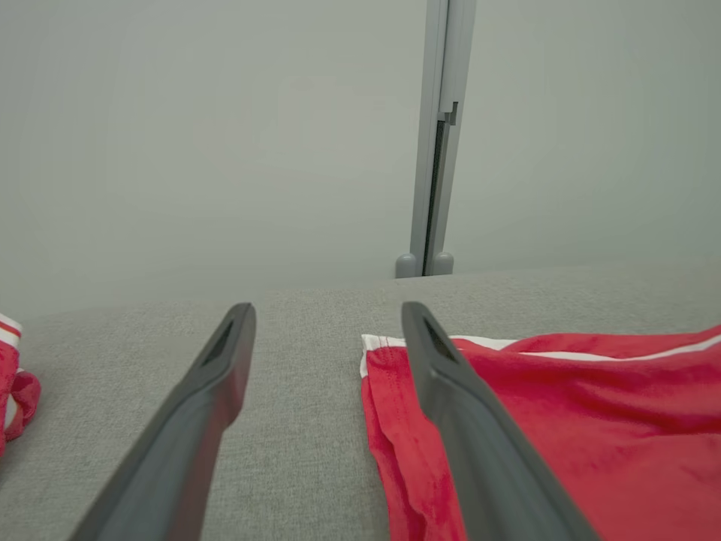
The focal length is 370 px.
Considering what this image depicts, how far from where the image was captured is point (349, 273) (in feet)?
2.401

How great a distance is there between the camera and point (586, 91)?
62.8 centimetres

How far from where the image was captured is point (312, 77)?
1.851 feet

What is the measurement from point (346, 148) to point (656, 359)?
52.0cm

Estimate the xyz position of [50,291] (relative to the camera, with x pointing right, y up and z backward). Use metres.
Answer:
(-0.586, -0.038, -0.650)

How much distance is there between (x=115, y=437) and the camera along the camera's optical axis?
207 mm

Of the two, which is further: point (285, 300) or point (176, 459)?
point (285, 300)

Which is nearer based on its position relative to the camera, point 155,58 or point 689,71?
point 155,58

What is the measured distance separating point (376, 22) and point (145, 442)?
2.044 ft

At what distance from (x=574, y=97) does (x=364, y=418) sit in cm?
65.6

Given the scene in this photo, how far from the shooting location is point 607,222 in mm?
754

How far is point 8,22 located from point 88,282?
41.4 cm

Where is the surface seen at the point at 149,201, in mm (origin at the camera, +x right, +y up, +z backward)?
(-358, 117, -607)

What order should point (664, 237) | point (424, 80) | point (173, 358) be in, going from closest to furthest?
point (173, 358)
point (424, 80)
point (664, 237)

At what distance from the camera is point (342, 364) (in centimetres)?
26.4

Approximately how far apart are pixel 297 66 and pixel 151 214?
1.126 feet

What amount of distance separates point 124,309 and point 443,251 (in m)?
0.563

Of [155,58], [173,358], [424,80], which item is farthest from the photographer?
[424,80]

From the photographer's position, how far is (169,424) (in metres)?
0.063

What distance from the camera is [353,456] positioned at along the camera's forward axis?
0.196 meters

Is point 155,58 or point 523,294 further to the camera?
point 155,58

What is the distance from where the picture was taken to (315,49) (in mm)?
547

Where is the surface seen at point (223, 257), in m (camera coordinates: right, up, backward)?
(-0.255, 0.024, -0.676)
